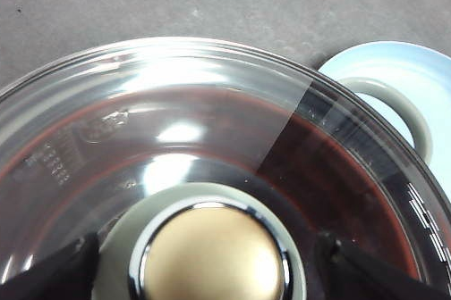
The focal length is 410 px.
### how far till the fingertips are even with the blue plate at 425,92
0.267 m.

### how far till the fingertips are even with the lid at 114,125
0.086 m.

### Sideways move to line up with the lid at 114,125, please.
Left: 0.047 m.

